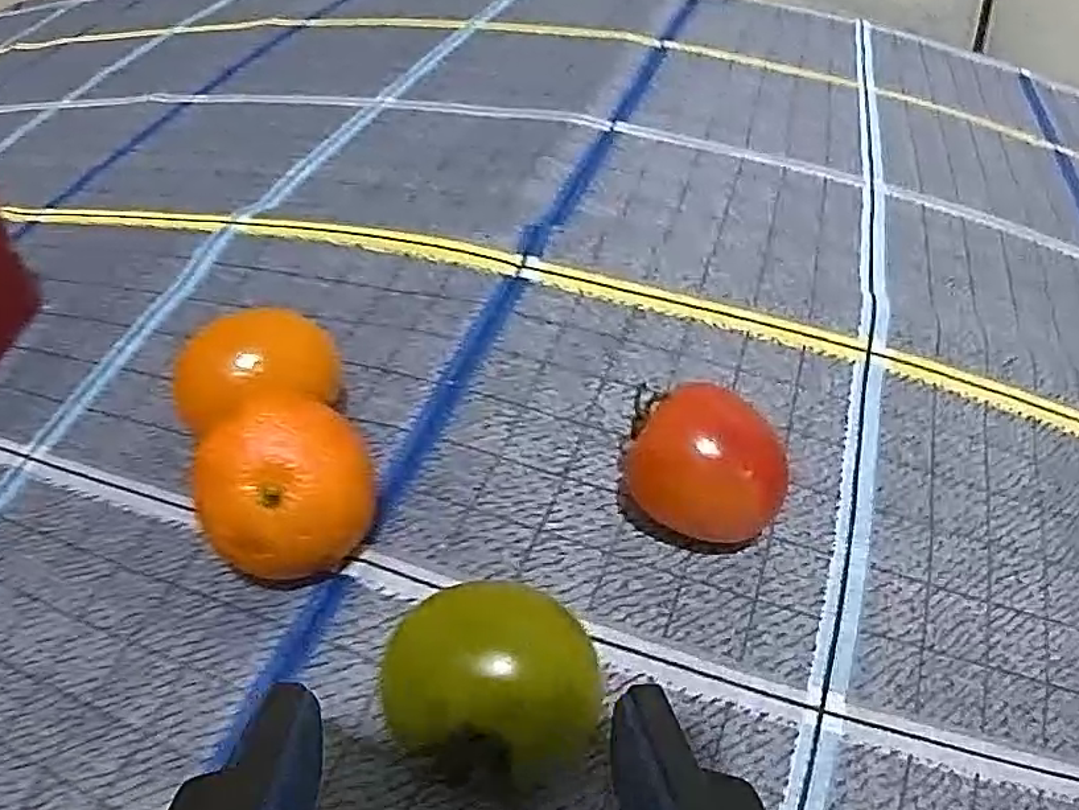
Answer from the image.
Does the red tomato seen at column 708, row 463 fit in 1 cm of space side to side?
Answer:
No.
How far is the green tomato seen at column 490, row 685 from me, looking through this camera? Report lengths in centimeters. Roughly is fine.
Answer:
12 cm.
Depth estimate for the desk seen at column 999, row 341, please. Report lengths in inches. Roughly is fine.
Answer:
8 in.
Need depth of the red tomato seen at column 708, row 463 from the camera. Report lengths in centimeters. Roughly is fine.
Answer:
15 cm.
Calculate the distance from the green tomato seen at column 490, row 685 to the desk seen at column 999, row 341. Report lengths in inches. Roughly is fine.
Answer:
8 in.
